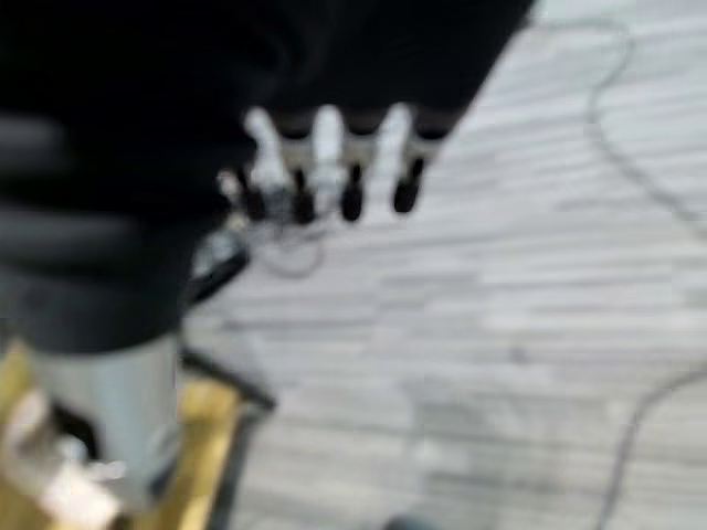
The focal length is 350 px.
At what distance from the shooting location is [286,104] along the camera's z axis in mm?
110

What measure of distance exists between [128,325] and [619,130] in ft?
3.76

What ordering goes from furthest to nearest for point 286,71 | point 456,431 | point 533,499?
point 456,431
point 533,499
point 286,71

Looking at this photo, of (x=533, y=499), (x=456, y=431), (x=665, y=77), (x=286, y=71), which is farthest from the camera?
(x=665, y=77)

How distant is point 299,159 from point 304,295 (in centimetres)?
73.5

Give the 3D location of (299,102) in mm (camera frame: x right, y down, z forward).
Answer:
(-11, -56, 109)

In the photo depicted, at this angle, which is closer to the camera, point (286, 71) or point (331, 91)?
point (286, 71)

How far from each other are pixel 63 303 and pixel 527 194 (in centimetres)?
94.2

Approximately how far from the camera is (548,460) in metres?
0.54

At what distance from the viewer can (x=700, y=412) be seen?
510 mm

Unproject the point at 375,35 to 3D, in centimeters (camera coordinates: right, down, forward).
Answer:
(0.9, -6.1, 8.7)

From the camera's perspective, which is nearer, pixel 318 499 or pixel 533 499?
pixel 533 499

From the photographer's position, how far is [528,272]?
72.9cm

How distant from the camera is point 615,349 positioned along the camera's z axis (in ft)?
1.96

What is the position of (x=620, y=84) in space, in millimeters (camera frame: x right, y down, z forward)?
(777, -541, 950)

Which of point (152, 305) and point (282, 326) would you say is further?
point (282, 326)

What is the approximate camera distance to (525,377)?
24.18 inches

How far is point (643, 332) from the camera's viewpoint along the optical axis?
23.56 inches

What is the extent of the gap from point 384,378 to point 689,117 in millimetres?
963

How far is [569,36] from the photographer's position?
1.19 meters

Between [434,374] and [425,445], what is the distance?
127mm

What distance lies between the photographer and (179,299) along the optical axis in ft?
0.36

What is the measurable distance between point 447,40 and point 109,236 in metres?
0.10
